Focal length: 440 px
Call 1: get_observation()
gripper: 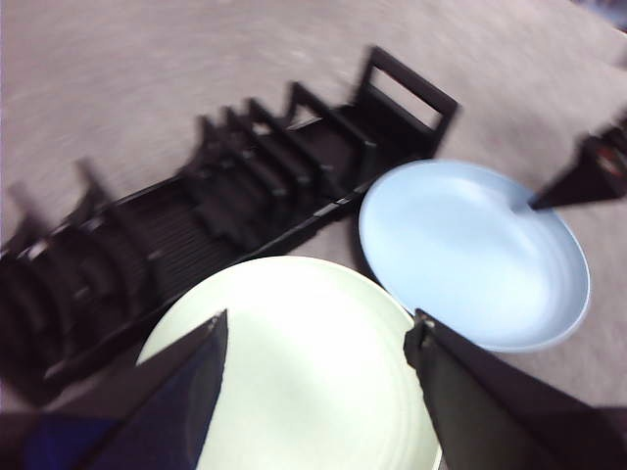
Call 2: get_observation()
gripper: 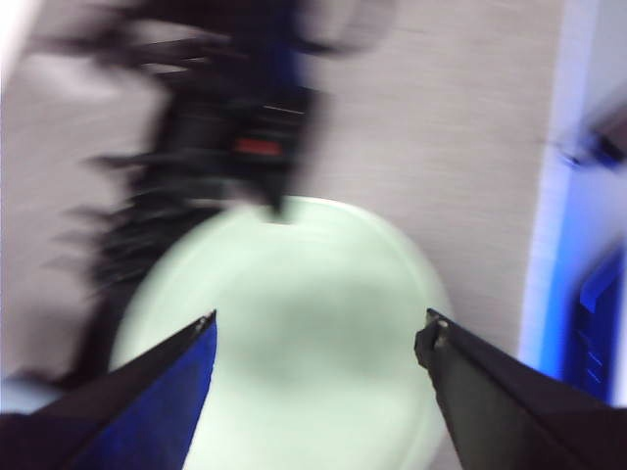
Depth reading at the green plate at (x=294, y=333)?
32.8 cm
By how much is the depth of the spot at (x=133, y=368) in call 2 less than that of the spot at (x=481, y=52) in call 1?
54.8 cm
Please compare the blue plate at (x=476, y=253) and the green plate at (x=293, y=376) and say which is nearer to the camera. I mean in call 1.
The green plate
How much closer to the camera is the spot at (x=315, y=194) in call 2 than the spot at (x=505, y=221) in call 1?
6.6 cm
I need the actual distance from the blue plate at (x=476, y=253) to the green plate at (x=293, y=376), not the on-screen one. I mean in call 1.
20.8 cm
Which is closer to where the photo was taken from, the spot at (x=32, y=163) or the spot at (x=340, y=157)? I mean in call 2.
The spot at (x=340, y=157)
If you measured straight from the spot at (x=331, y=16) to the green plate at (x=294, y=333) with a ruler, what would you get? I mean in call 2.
30.3 cm
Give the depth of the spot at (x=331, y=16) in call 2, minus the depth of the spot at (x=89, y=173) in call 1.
11.8 cm
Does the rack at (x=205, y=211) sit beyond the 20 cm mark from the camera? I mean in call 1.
Yep
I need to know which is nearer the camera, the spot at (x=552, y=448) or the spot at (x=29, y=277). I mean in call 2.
The spot at (x=552, y=448)
